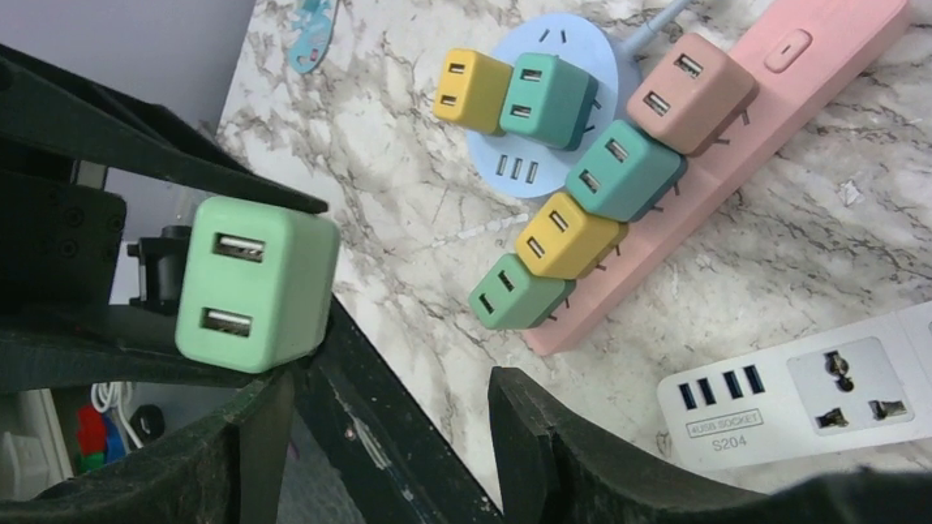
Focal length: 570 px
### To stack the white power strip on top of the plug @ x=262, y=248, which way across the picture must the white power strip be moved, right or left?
left

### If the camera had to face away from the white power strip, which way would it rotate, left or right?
left

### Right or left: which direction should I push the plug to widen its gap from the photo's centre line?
left

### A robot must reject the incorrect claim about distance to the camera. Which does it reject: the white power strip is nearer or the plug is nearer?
the white power strip is nearer

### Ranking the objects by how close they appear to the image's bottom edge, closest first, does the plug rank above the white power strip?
no

